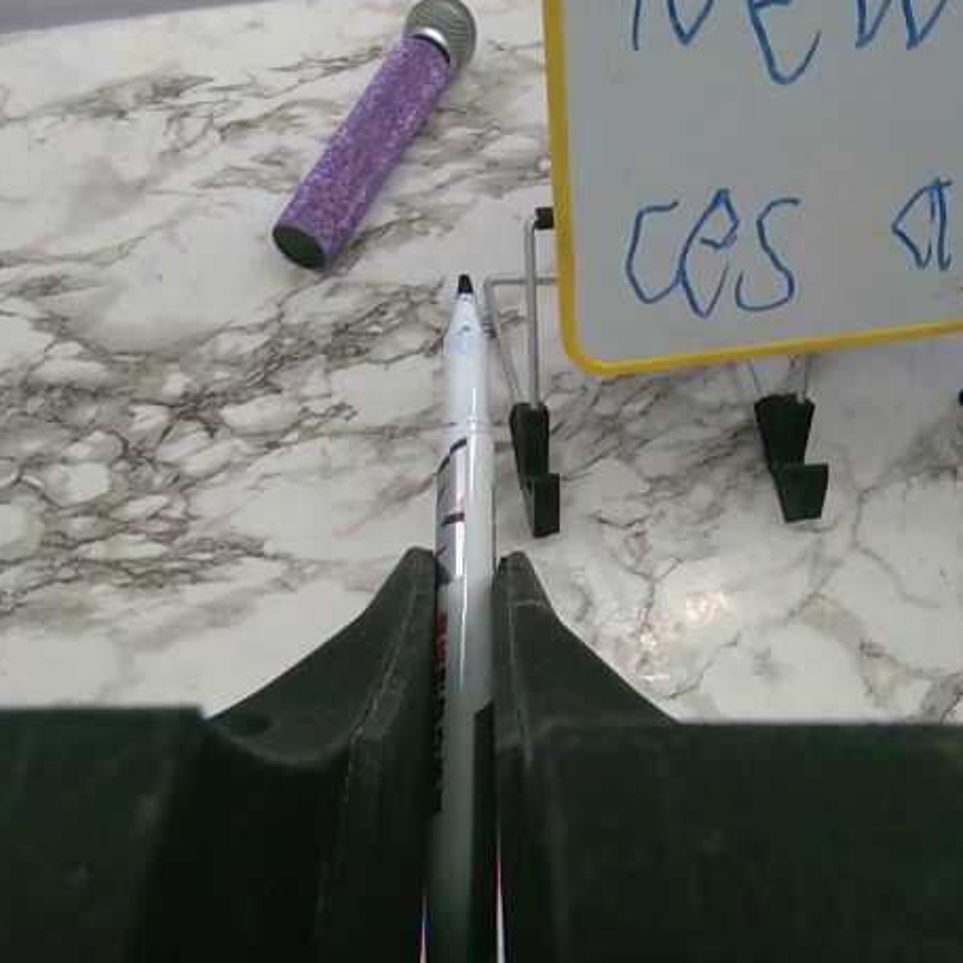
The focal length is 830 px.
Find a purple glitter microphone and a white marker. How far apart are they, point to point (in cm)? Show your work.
Purple glitter microphone: at (328, 203), depth ≈ 46.8 cm
White marker: at (461, 888), depth ≈ 10.2 cm
Offset in the image plane ≈ 22.3 cm
Depth offset = 46.8 − 10.2 = 36.6 cm
Distance = √(offset in the image plane² + depth offset²) = √(22.3² + 36.6²) = 42.9 cm
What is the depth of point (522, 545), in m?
0.421
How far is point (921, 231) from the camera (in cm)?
31.4
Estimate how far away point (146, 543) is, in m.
0.390
